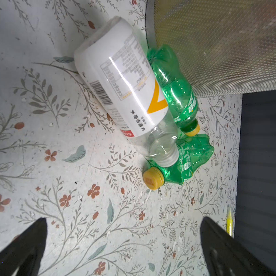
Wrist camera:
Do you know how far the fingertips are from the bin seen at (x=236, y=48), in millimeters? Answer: About 216 mm from the bin seen at (x=236, y=48).
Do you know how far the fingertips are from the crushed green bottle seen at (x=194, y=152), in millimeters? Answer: About 224 mm from the crushed green bottle seen at (x=194, y=152).
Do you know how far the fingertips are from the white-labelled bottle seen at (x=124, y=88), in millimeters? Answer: About 107 mm from the white-labelled bottle seen at (x=124, y=88).
